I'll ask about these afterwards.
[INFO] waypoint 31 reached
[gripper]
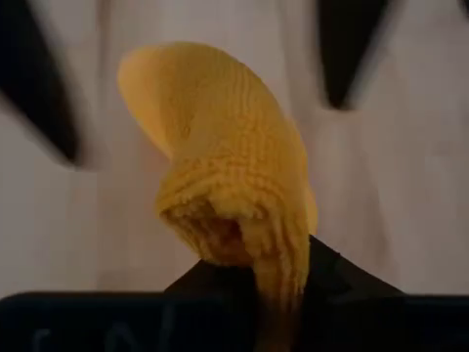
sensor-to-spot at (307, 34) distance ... 25.1 centimetres
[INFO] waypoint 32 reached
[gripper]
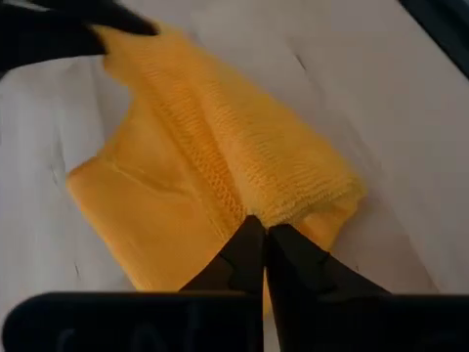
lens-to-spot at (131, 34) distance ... 15.2 centimetres
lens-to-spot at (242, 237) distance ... 8.5 centimetres
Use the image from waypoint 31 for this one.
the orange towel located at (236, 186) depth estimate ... 6.6 centimetres
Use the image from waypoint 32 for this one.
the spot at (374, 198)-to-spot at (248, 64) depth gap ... 4.8 centimetres
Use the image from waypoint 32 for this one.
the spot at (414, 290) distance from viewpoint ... 13.0 centimetres
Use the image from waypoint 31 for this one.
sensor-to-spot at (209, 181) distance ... 6.8 centimetres
